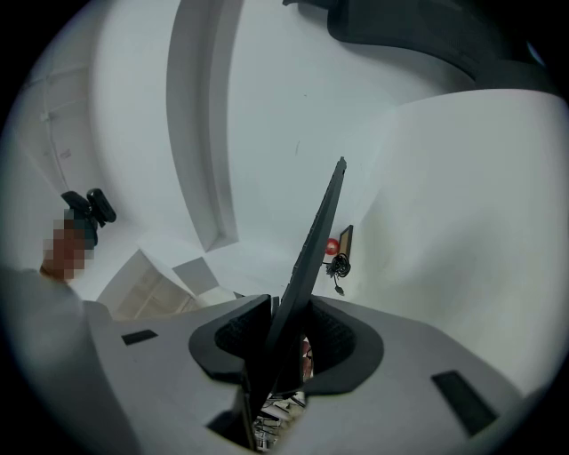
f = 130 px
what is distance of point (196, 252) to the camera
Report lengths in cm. 75.9
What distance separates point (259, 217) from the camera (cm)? 70.2
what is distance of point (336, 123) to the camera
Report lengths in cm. 36.9
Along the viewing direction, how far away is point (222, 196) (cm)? 67.9
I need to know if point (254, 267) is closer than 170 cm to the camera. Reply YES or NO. YES
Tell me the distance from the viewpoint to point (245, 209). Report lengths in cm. 69.3
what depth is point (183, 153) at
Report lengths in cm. 47.1
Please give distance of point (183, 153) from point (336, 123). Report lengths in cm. 63.5
